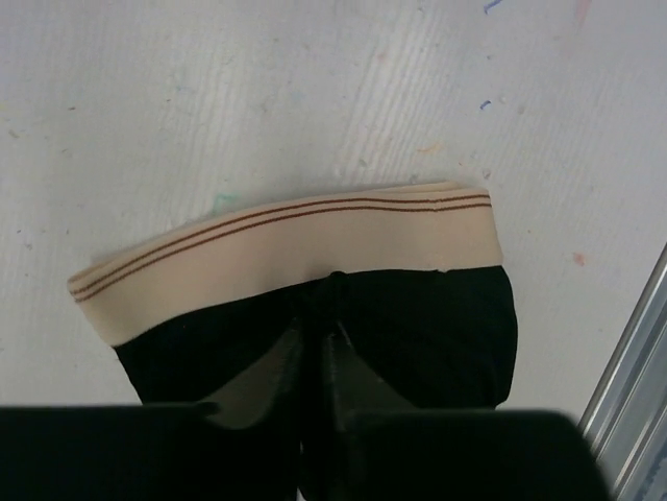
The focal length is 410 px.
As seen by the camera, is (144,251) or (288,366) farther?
(144,251)

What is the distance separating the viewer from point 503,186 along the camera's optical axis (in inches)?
7.60

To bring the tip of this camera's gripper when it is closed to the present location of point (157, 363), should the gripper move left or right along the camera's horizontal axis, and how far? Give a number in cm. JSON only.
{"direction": "left", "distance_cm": 7.1}

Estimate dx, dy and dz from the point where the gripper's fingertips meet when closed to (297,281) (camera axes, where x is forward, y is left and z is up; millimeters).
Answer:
(29, 10, 13)

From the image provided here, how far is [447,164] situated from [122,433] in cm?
17.6

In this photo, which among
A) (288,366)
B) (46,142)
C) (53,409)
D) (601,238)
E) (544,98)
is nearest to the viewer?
(53,409)

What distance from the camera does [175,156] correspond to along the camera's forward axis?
0.545 feet

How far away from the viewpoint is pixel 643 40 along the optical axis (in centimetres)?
18.6

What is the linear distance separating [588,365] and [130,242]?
0.25m

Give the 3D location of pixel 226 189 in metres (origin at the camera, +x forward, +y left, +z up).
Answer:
(0.173, 0.048, 0.027)

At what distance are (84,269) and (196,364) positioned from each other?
62mm

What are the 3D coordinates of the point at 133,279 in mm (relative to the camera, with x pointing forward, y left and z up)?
(172, 88, -11)

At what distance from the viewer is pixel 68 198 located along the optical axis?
0.16 m

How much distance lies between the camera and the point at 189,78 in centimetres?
15.9

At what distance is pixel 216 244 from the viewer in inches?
6.78

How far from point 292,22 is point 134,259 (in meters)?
0.12

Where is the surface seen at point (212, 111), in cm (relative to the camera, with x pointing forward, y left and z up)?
(16.4, 5.2, 5.8)

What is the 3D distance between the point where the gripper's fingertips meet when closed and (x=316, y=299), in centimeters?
2.5

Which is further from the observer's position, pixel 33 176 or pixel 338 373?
pixel 33 176

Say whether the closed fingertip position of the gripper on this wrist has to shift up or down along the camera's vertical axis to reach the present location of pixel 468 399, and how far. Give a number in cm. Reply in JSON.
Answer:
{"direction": "down", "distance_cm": 4.7}

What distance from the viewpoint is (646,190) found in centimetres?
20.6

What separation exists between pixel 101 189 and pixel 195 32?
0.07m

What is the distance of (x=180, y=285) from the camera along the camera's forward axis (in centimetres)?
17.3

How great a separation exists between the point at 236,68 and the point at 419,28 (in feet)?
0.26

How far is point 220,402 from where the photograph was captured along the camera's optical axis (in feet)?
0.24

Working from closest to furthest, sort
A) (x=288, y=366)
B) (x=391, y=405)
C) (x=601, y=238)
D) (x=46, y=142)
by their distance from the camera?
1. (x=391, y=405)
2. (x=288, y=366)
3. (x=46, y=142)
4. (x=601, y=238)

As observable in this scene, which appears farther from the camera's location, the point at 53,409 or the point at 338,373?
the point at 338,373
